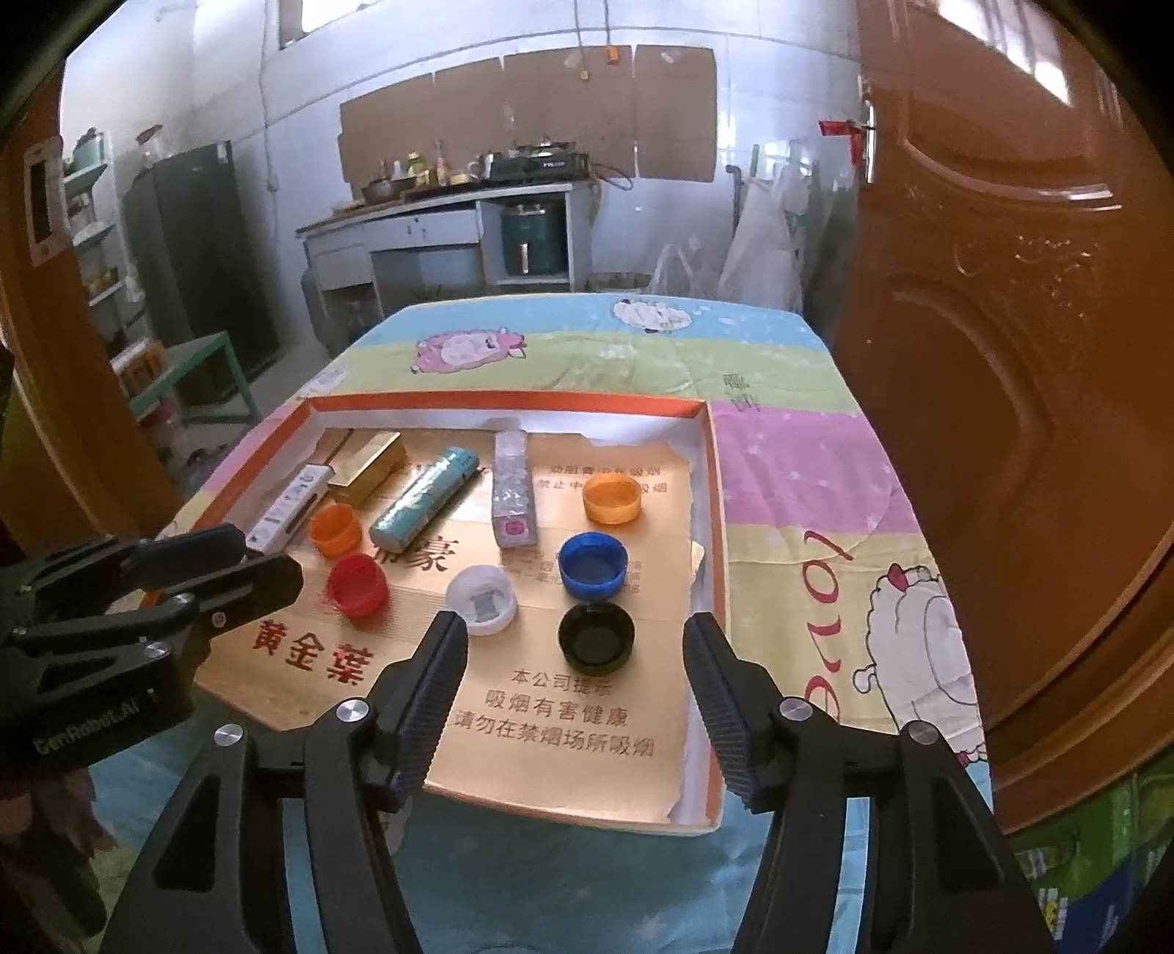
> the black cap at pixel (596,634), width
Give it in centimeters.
3.0 cm
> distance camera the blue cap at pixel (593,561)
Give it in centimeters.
20.4 cm
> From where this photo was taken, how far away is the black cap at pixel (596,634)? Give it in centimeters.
17.8 cm
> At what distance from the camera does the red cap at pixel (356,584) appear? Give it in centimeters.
19.7 cm
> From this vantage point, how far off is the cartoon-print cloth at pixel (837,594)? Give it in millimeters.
196 mm
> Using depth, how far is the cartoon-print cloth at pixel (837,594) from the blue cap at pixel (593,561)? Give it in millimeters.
123 mm
